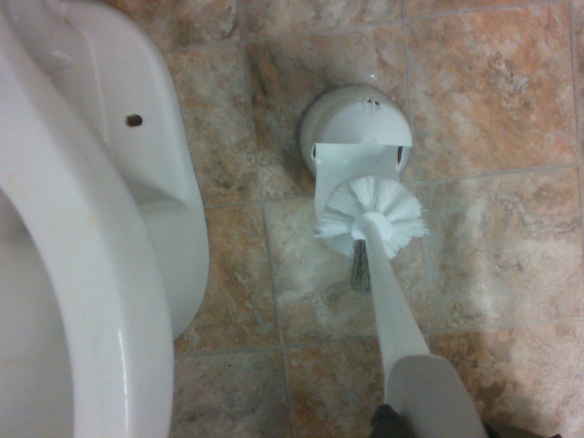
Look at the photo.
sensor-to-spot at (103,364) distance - 13.5 inches
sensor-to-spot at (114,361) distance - 13.4 inches
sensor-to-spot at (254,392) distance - 29.5 inches
